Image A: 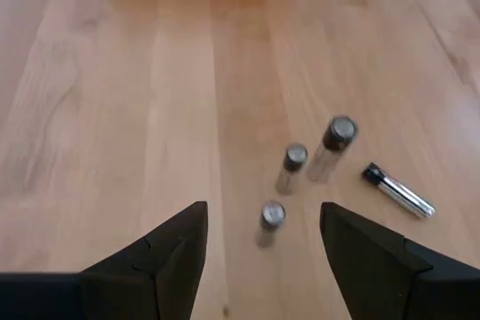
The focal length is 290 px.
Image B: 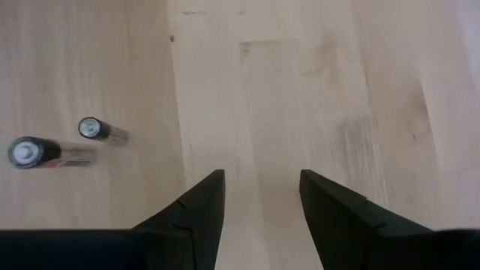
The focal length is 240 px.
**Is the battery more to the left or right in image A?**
right

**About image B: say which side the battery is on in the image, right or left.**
left

